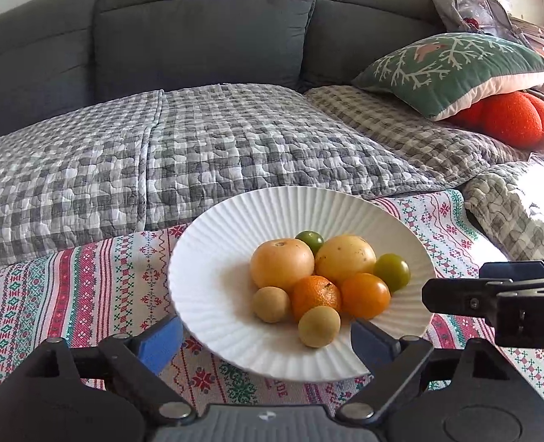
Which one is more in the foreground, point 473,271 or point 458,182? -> point 473,271
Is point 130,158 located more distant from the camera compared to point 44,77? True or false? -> false
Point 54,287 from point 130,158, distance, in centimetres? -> about 17.1 cm
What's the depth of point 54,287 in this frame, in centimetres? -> about 24.5 cm
